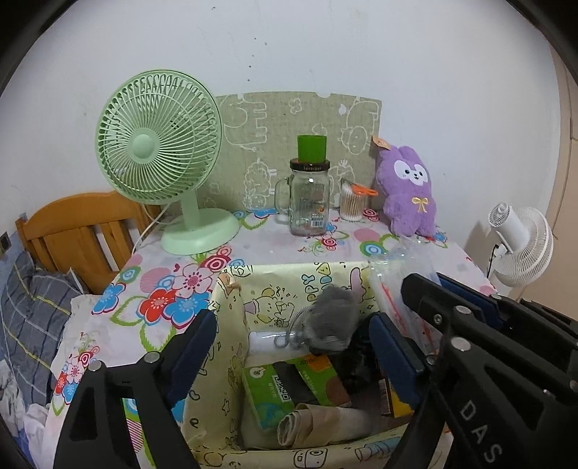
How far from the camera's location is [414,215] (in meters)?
0.405

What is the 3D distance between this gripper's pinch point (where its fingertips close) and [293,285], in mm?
65

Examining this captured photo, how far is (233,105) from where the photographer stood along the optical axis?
1.315 feet

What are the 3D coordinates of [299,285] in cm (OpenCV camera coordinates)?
(0.7, 2.9, 19.6)

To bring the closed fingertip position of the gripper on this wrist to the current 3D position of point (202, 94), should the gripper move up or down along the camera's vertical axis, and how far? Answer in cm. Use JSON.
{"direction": "up", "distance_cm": 24.6}

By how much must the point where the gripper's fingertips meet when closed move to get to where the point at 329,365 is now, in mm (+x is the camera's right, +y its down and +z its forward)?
(30, 53, 25)

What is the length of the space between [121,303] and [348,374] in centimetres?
33.7

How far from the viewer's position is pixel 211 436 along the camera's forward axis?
86 mm

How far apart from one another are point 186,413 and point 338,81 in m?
0.573

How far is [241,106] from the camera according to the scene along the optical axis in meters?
0.404

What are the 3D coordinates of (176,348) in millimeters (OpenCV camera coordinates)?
(-46, 38, 74)

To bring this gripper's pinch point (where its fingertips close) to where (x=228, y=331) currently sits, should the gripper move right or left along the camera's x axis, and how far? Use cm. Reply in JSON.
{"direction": "left", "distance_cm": 5.0}

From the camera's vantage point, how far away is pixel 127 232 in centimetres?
53.4

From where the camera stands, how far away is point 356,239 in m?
0.421

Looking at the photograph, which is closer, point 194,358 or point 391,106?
point 194,358

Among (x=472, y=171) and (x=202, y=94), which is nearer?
(x=202, y=94)

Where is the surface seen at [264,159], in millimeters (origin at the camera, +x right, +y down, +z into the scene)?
(-62, -214, 479)

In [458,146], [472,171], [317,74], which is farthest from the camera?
[472,171]

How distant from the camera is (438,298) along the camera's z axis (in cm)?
8.8

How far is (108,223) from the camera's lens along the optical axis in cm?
48.9

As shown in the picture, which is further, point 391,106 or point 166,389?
point 391,106

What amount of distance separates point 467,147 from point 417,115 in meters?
0.215

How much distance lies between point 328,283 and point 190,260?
270 millimetres

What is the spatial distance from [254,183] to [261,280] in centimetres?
37.4

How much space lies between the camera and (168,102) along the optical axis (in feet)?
0.684

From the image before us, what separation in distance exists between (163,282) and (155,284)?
0.047 ft

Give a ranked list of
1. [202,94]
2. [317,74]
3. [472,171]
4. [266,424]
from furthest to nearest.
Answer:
[472,171], [317,74], [202,94], [266,424]
